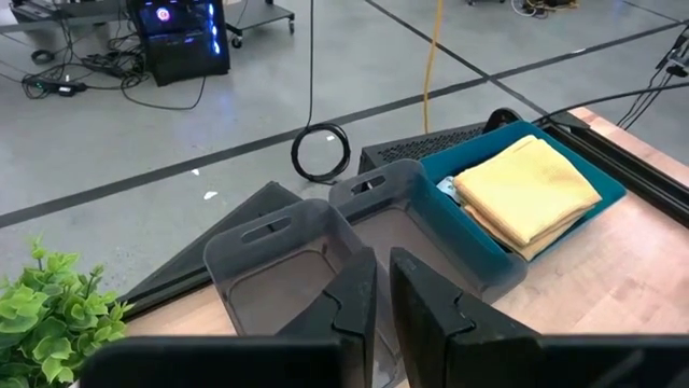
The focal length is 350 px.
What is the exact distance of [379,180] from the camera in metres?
0.445

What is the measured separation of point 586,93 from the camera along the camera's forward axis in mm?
2728

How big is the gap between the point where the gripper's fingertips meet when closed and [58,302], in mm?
233

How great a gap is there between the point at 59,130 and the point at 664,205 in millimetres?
2317

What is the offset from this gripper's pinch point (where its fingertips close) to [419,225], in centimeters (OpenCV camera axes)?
(8.6, 1.9, 35.9)

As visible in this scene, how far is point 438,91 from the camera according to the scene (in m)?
2.464

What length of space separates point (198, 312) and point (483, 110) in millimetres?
2357

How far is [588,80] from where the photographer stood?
288.6 centimetres

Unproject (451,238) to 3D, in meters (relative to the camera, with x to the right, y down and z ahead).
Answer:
(0.129, 0.051, 0.432)

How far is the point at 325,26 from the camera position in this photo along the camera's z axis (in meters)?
2.981

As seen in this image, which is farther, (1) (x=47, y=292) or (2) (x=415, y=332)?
(1) (x=47, y=292)

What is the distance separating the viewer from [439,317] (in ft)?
0.210

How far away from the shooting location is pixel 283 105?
2096 millimetres

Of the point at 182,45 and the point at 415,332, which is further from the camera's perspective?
the point at 182,45

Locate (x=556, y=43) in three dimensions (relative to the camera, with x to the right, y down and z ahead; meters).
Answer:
(2.039, -1.505, 3.370)

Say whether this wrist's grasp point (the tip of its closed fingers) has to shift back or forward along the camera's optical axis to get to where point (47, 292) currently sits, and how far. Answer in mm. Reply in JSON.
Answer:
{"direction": "forward", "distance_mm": 107}

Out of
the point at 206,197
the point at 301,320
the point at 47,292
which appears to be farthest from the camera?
the point at 206,197

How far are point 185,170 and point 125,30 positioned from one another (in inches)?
58.61

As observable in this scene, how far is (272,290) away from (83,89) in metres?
2.267

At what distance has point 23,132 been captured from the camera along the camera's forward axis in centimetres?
170.7

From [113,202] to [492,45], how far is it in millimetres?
3184

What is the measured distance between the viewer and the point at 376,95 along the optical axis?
2298 mm

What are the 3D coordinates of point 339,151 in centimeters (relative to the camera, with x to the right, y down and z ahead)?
(-4.0, -23.9, 180.8)

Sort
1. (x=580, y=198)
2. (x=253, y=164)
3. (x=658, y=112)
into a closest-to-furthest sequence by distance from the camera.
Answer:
(x=580, y=198), (x=253, y=164), (x=658, y=112)

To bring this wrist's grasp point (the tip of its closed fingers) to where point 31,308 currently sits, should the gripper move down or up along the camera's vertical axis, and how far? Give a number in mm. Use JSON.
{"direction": "down", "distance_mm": 46}

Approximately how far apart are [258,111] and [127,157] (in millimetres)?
719

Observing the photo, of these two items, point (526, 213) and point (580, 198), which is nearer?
point (526, 213)
